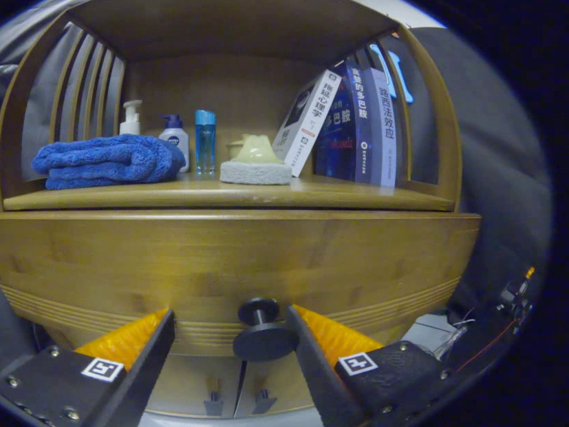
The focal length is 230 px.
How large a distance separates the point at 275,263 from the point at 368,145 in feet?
1.053

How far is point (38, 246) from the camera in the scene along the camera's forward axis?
0.286 ft

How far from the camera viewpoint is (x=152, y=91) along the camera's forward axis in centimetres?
39.2

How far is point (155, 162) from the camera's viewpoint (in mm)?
190

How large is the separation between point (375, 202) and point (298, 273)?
0.091 meters

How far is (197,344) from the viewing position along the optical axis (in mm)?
132

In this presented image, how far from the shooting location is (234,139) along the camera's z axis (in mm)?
478

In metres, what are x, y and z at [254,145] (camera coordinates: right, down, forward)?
(-0.027, -0.077, 0.214)

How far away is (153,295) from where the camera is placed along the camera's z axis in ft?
0.388

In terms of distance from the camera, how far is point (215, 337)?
0.441 ft

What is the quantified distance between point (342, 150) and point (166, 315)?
0.399 metres

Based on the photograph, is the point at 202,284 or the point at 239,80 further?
the point at 239,80

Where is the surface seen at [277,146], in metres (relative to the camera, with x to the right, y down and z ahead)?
(-0.008, -0.155, 0.439)

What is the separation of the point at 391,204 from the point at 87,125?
45.3 centimetres

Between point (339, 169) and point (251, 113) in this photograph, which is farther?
point (251, 113)

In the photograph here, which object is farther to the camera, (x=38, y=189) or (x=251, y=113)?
(x=251, y=113)

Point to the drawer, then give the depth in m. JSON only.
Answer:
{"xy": [223, 266], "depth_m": 0.128}

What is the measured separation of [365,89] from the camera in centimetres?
33.2
